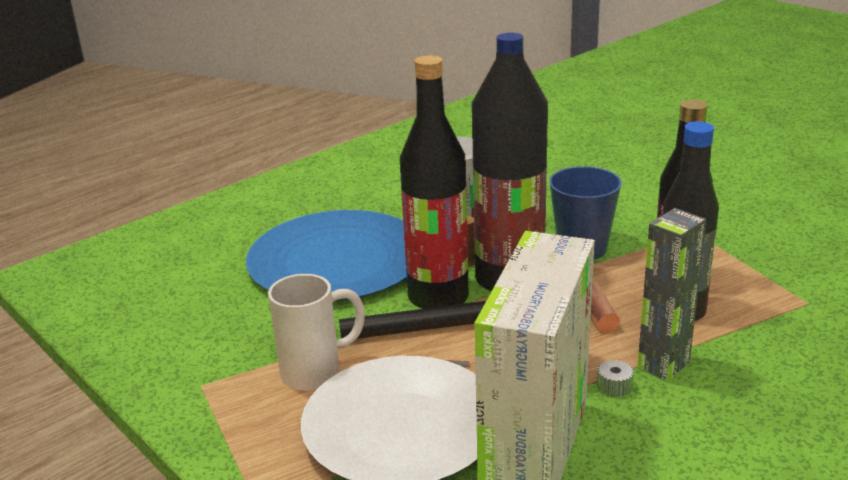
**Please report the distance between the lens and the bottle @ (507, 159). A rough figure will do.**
108 cm

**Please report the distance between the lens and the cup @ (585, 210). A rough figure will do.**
119 cm

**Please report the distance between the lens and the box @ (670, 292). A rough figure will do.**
96 cm

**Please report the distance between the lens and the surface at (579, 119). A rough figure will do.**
165 cm

